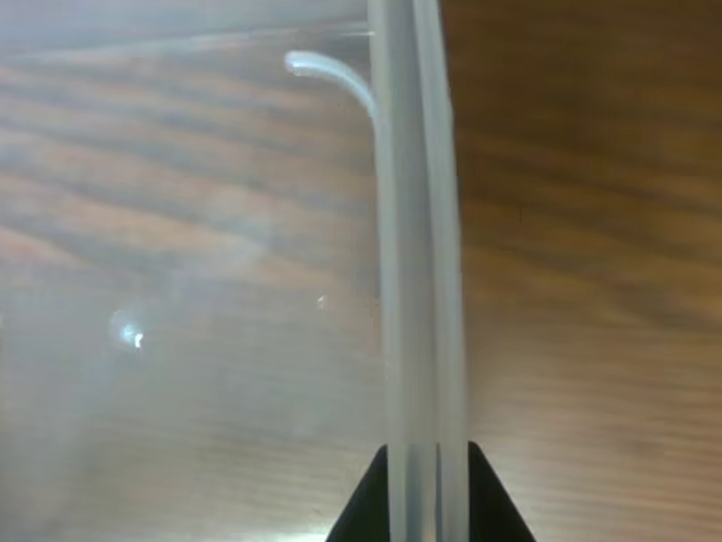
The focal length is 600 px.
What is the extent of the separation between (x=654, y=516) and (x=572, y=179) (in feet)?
0.34

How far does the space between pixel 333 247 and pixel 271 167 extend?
0.104 feet

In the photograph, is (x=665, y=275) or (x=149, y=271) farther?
(x=149, y=271)

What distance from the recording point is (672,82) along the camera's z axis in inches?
6.82

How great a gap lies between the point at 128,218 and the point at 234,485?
9.0 cm

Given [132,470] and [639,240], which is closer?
[639,240]

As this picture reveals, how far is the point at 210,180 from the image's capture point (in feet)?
0.63

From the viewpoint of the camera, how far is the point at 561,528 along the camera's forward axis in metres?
0.17

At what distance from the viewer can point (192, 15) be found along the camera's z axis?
19.6 cm

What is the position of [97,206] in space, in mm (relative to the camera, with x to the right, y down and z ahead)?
(-83, -20, 199)

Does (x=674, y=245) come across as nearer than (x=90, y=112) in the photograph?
Yes

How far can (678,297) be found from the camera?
0.17 m

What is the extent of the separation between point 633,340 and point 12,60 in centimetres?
21.5

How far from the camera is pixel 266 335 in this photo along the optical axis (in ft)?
0.61

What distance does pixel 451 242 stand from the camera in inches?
7.13

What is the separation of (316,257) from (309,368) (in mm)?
34

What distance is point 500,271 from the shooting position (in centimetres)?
17.9

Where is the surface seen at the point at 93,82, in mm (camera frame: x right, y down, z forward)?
(-85, -60, 200)

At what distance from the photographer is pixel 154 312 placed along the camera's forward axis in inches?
7.55

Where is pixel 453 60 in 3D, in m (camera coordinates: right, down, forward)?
(0.029, -0.065, 0.183)

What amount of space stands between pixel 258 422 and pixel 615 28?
0.16m
